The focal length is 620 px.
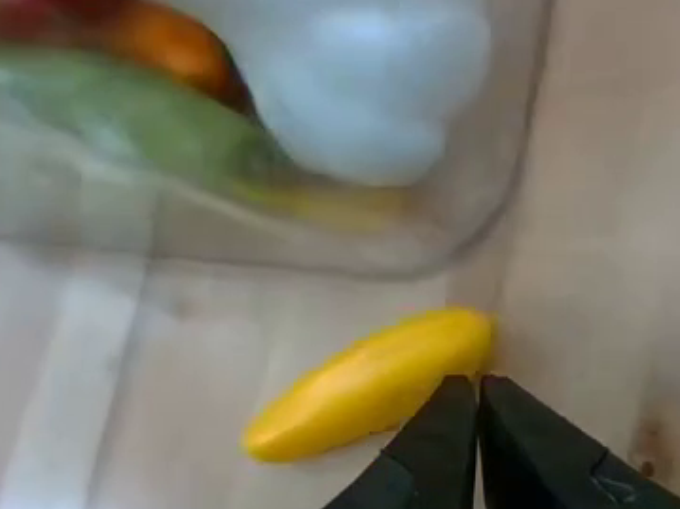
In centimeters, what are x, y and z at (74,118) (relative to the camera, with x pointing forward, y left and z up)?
(15.7, 6.2, 3.2)

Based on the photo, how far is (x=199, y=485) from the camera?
0.513 ft

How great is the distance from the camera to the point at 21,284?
222 mm

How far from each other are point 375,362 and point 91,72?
96mm

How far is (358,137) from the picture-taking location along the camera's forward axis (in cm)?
12.1

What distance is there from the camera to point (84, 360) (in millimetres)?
193

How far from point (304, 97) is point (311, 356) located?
0.06 meters

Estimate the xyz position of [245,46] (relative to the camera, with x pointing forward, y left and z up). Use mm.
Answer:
(121, 17, 39)

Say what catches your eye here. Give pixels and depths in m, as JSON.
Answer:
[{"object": "small yellow pepper", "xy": [368, 383], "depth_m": 0.122}]

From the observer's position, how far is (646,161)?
118 millimetres

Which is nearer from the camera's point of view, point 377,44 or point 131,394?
point 377,44

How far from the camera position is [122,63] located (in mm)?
157

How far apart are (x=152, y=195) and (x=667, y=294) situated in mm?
140

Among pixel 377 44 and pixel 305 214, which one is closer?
pixel 377 44

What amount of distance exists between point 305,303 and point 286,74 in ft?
0.19

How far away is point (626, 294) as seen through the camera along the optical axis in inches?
4.45

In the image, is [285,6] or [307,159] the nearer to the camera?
[285,6]

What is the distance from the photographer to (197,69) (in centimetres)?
15.8
